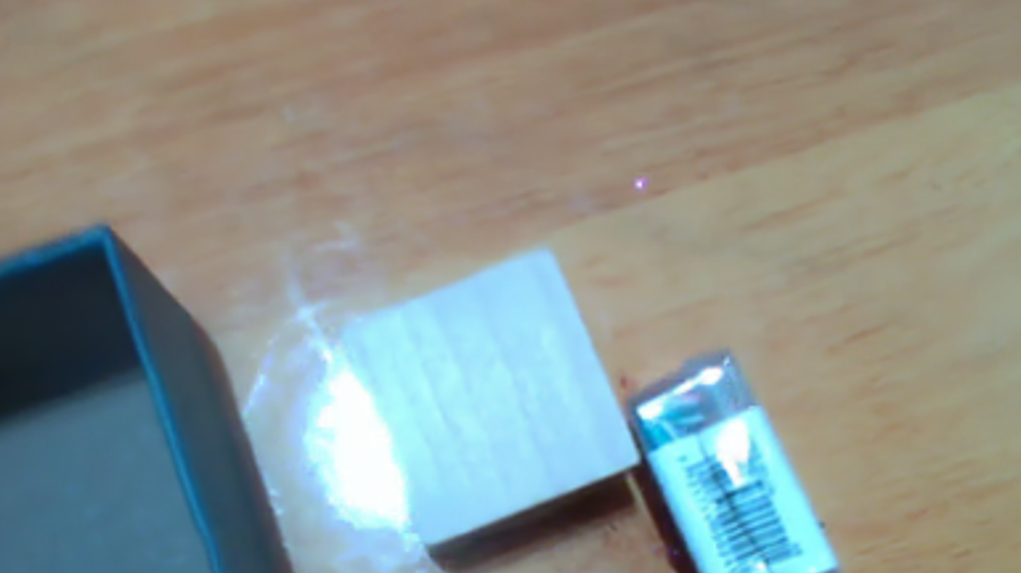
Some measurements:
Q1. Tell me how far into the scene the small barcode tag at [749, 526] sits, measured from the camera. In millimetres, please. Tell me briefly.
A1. Depth: 241 mm.

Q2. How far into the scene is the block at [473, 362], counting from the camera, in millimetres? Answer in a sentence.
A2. I'd estimate 249 mm.

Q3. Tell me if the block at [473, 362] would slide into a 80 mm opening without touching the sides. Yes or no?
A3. Yes.

